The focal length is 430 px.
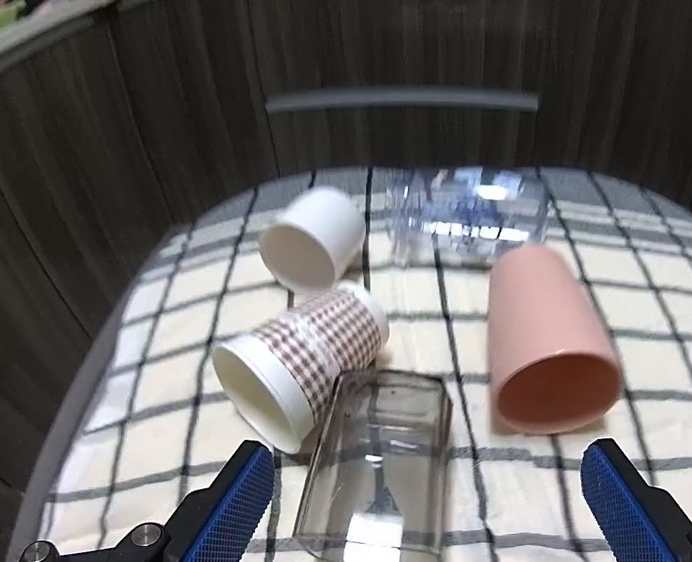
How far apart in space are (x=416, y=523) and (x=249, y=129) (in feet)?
3.160

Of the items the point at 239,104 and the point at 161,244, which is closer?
the point at 239,104

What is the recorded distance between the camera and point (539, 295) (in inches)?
8.81

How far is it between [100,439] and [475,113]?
33.84 inches

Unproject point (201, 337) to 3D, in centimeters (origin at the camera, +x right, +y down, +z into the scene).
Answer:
(-11.5, 4.2, 32.6)

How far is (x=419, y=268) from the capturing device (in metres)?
0.348

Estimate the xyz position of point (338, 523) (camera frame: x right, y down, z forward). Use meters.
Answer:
(-0.008, 0.128, 0.206)

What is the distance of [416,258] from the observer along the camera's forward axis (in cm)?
35.7

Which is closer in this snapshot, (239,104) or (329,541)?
(329,541)

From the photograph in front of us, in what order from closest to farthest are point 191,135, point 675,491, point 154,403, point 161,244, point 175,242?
1. point 675,491
2. point 154,403
3. point 175,242
4. point 191,135
5. point 161,244

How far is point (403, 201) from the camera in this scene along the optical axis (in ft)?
1.072

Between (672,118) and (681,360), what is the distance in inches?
29.84

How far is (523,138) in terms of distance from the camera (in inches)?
33.15

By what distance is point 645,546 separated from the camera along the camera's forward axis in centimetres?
5.7

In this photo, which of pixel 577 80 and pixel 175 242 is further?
pixel 577 80

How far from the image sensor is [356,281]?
0.347 m

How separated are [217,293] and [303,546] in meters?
0.224

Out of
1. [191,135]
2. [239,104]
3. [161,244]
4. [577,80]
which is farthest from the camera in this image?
[161,244]

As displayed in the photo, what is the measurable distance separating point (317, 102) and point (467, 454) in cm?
85.0

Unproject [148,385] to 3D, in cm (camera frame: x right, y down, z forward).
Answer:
(-15.2, 7.3, 29.8)

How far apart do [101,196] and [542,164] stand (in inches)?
40.80

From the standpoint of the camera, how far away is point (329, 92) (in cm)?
88.3

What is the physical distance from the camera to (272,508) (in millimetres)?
218
